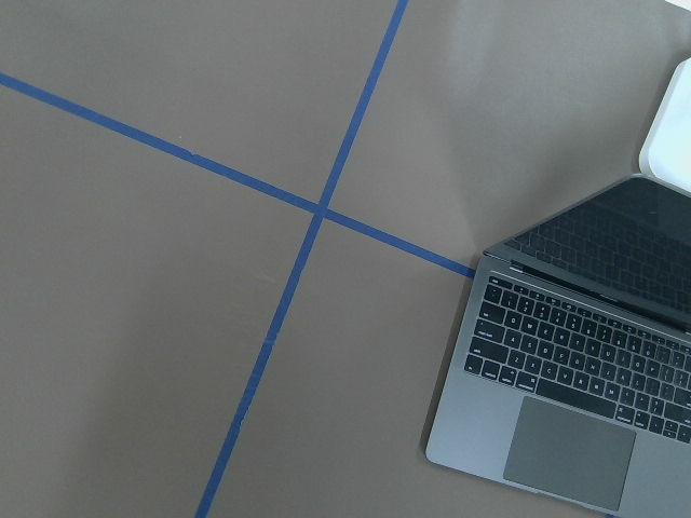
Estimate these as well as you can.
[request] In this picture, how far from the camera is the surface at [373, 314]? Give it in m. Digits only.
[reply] 0.501
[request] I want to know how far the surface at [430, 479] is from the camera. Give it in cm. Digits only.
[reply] 49.6
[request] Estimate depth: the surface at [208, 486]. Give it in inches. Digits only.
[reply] 18.1
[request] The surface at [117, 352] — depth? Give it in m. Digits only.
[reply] 0.455
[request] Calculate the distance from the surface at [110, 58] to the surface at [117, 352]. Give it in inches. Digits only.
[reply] 10.9
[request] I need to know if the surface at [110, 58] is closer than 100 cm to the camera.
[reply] yes
